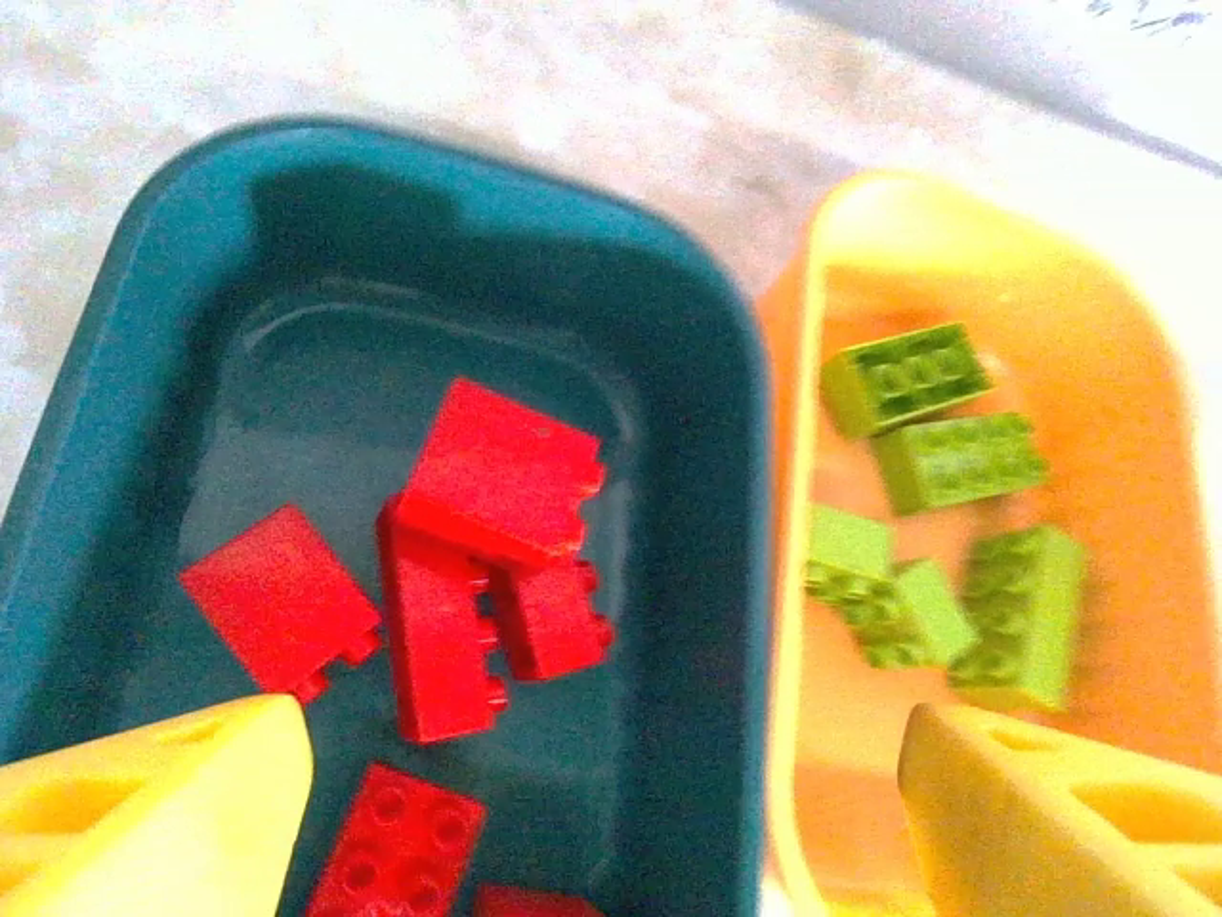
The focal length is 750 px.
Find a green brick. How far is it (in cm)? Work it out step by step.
Position in the image: (944, 463)
Endpoints: (952, 419), (968, 501)
Apparent span = sqrt((968 - 952)^2 + (501 - 419)^2) = 84 px
Physical span: about 3.2 cm
Distance = focal length * physical span / apparent span = 750 * 3.2 / 84 = 28.6 cm
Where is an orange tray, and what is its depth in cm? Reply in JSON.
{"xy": [902, 253], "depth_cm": 28.2}
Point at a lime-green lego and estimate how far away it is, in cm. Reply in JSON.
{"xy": [884, 383], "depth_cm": 28.5}
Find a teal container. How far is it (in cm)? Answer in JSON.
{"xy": [298, 285], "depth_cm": 23.1}
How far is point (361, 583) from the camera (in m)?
0.219
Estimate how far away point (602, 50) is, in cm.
31.4
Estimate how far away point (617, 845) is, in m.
0.216
